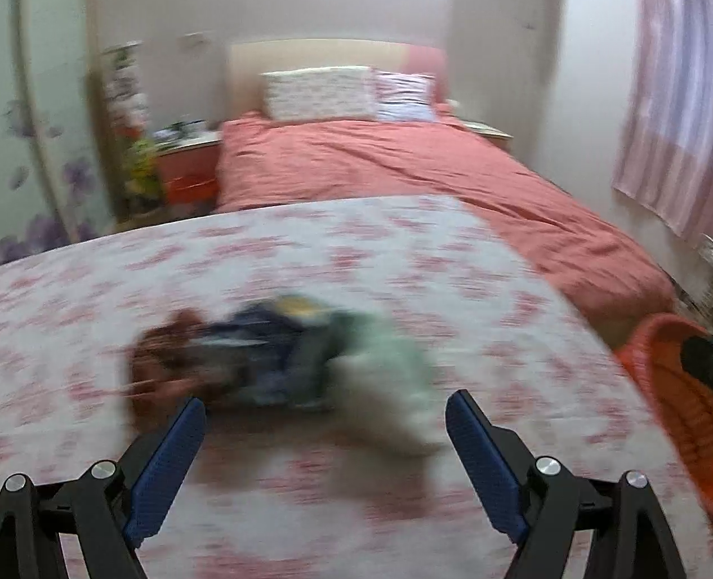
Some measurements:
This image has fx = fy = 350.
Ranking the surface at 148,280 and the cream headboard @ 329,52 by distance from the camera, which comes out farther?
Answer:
the cream headboard @ 329,52
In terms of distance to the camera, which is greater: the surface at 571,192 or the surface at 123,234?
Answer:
the surface at 571,192
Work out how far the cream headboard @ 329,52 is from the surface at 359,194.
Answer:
~148.1 cm
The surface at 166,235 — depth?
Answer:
~35.8 cm
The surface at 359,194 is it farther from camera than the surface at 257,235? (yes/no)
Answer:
yes
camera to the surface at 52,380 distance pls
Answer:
~18.7 cm
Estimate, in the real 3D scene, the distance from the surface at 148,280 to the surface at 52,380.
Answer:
~13.7 cm
